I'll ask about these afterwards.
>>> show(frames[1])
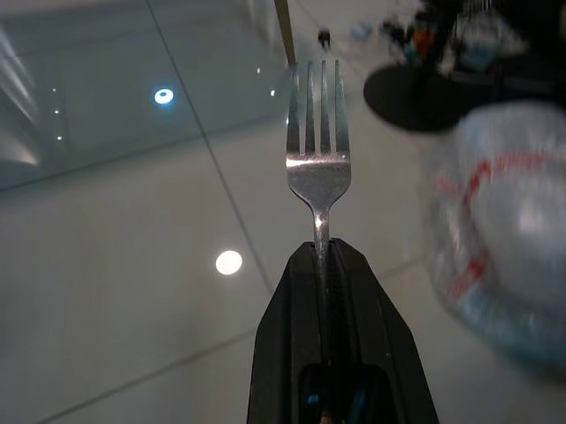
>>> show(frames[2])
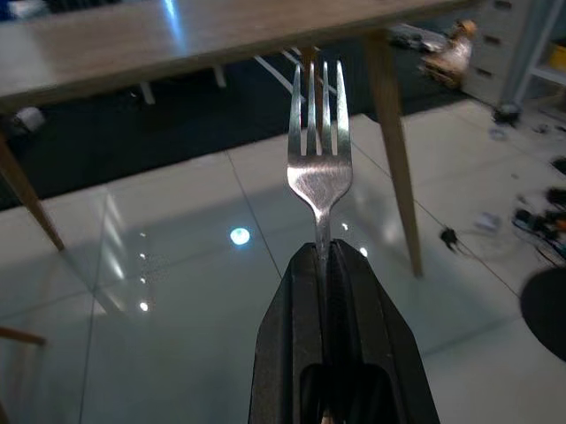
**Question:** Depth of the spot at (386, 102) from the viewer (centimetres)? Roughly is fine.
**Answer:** 69 cm

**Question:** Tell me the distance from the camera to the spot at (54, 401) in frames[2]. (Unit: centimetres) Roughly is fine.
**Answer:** 83 cm

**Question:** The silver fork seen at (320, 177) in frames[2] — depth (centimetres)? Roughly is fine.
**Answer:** 12 cm

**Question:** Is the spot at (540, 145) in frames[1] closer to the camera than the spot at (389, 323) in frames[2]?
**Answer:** no

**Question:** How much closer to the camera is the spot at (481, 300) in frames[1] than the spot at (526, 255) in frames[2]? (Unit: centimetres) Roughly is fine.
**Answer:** 31 cm

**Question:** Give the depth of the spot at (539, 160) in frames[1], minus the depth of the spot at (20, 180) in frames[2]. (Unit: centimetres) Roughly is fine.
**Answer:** -51 cm

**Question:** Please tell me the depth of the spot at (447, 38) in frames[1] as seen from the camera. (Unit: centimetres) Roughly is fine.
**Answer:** 88 cm

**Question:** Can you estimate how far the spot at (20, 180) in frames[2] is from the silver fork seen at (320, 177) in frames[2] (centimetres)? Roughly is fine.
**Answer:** 125 cm

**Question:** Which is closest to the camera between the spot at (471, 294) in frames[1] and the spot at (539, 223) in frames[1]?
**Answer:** the spot at (539, 223) in frames[1]

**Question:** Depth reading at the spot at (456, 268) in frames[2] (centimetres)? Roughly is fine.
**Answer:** 96 cm

